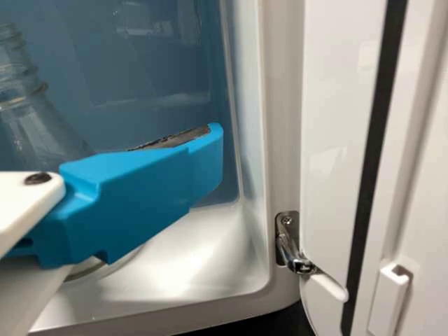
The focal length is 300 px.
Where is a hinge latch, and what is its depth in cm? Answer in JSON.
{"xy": [287, 220], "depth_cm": 14.5}
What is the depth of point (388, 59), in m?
0.080
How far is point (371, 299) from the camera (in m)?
0.111
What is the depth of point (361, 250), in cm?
10.8
